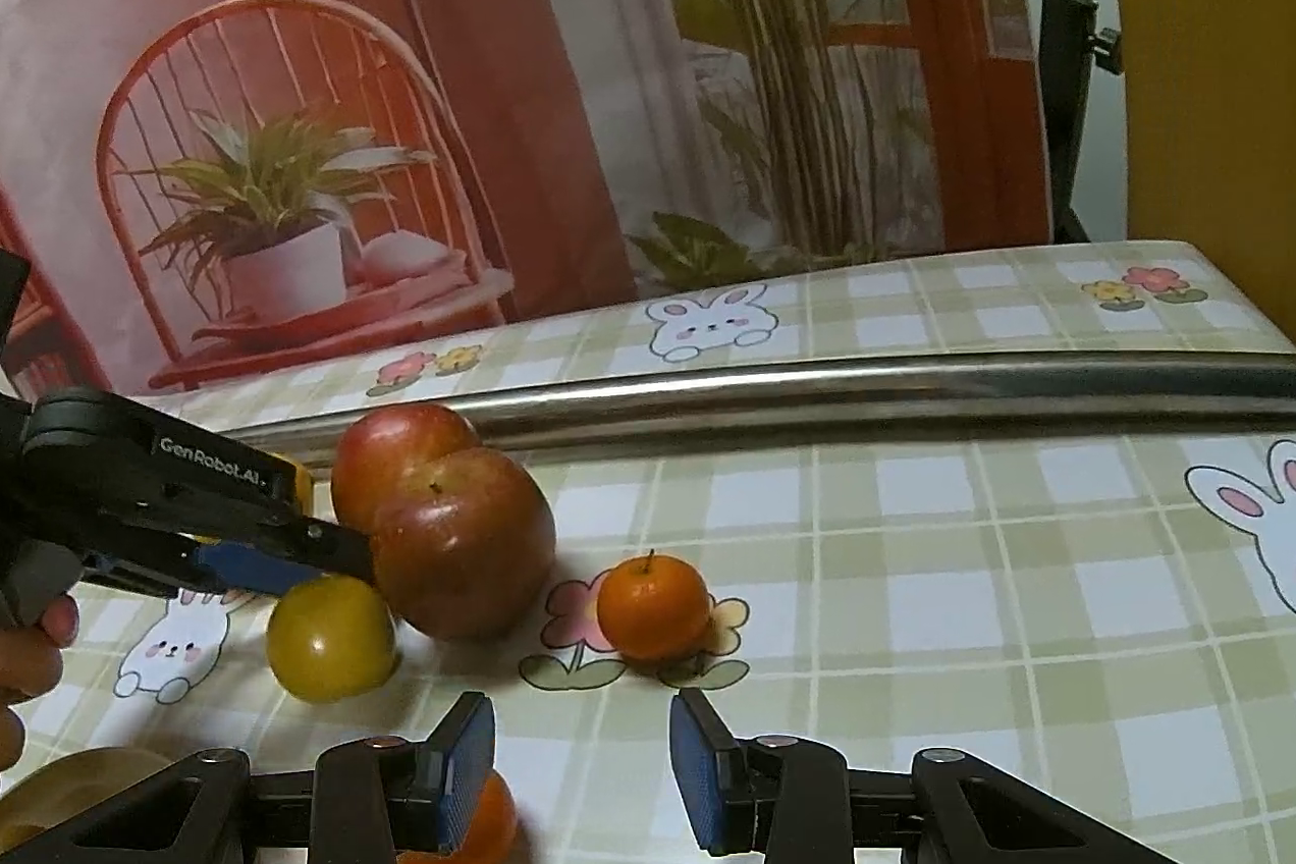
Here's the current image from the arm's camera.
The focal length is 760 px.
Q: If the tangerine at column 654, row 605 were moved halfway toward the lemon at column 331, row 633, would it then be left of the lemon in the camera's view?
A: no
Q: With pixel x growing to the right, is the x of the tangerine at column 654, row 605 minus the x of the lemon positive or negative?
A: positive
